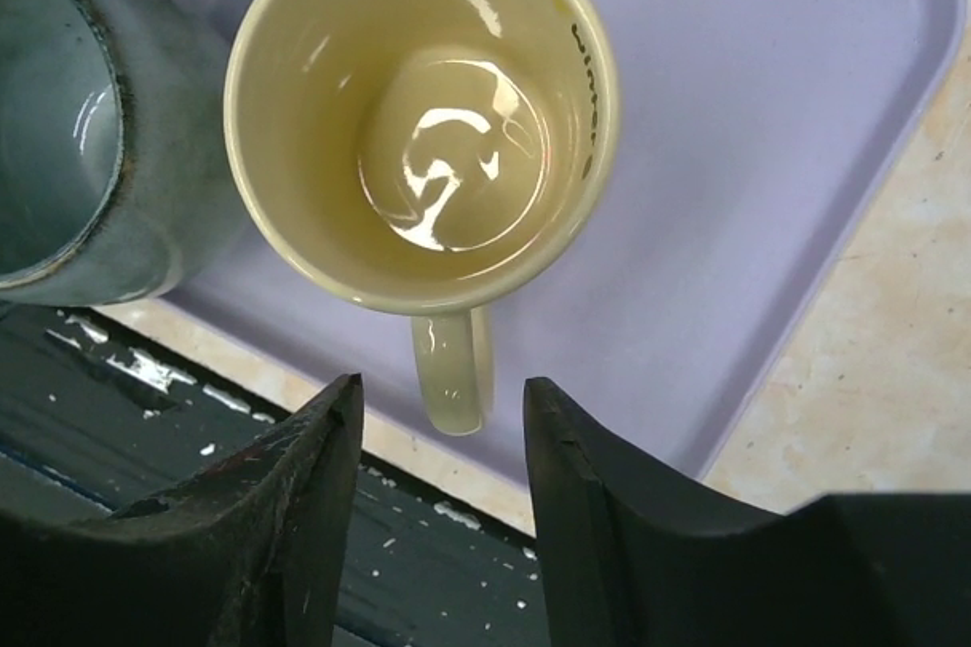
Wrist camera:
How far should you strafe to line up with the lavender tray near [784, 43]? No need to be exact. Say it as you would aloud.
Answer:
Right by one hundred twelve millimetres.
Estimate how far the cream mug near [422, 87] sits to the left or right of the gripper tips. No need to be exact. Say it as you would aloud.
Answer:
Left by six millimetres.
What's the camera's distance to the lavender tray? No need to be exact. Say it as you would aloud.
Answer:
Two hundred five millimetres.
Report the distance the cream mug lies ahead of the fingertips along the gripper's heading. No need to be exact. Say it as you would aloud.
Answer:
Sixty-eight millimetres.
